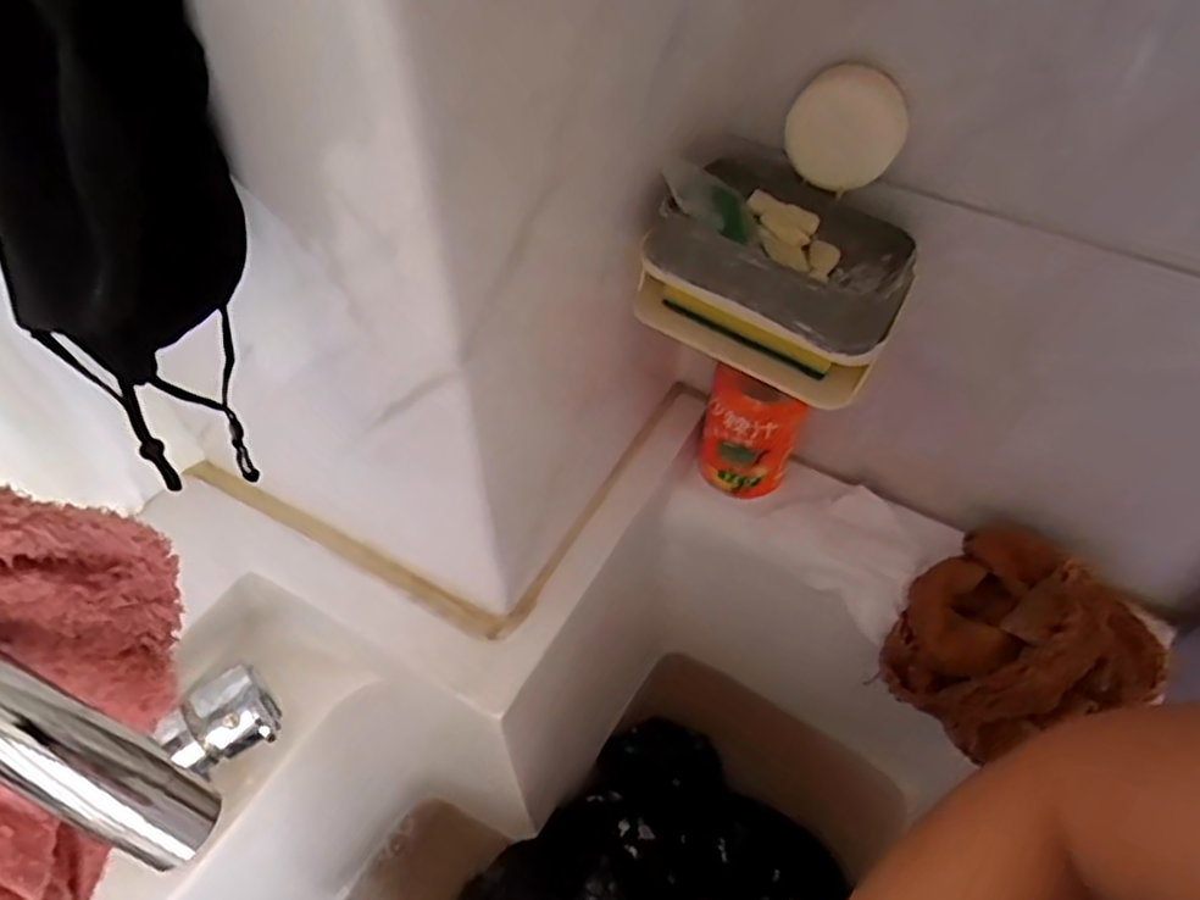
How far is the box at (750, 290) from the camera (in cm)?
40.0
